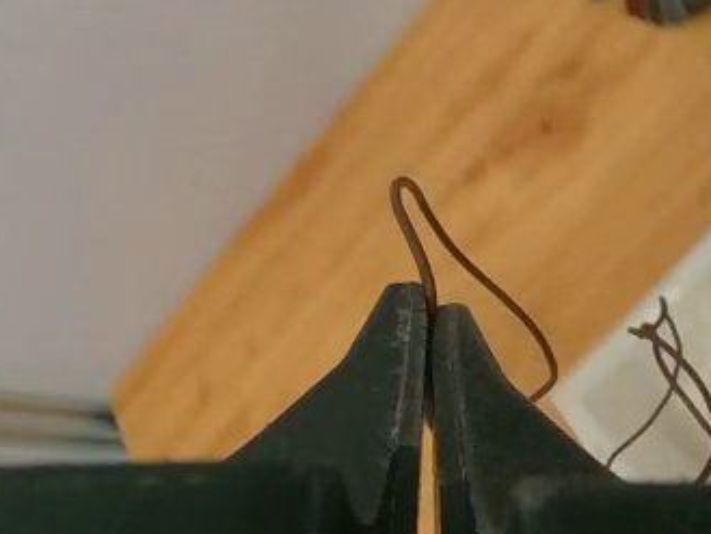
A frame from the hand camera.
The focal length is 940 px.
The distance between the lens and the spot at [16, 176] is 616 mm.
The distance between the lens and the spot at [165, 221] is 697 mm.
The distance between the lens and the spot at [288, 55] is 634 mm.
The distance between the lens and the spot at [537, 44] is 570 mm.
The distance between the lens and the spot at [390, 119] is 646 mm.
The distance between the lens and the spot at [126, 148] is 636 mm.
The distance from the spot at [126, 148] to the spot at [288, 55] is 125 mm.
